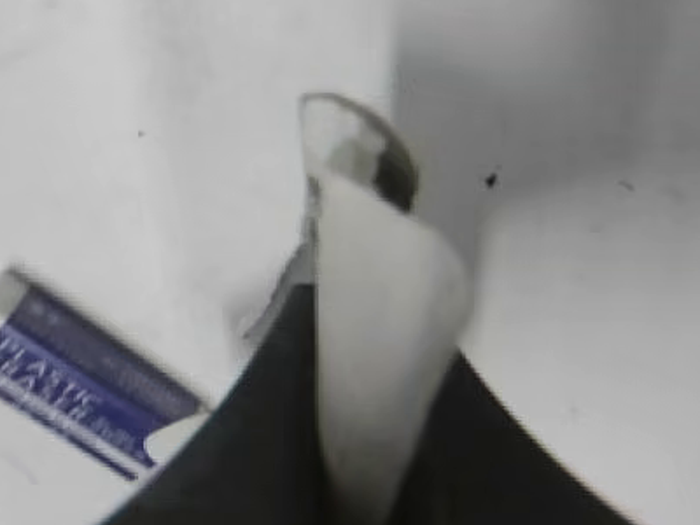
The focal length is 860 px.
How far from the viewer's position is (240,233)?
15.0 cm

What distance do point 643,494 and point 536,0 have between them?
111mm

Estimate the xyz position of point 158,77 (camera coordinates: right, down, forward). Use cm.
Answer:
(-3.0, -2.9, 13.2)

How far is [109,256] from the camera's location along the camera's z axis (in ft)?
0.513

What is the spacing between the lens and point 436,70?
126mm

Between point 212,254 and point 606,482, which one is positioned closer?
point 212,254

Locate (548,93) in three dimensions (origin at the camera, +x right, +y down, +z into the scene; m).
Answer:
(0.030, -0.025, 0.127)

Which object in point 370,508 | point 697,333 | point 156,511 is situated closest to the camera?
point 156,511

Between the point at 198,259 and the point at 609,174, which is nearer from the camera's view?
the point at 609,174

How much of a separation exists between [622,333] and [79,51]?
0.104 meters

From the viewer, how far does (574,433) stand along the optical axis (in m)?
0.172

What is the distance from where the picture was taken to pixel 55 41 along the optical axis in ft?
0.425

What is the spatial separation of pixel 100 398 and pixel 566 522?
11.1 centimetres

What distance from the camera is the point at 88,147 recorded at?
14.2cm

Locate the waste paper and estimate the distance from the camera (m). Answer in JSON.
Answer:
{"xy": [371, 308], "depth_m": 0.103}

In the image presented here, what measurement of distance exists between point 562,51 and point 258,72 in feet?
0.150

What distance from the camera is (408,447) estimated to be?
0.085 metres

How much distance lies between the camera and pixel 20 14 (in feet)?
0.418
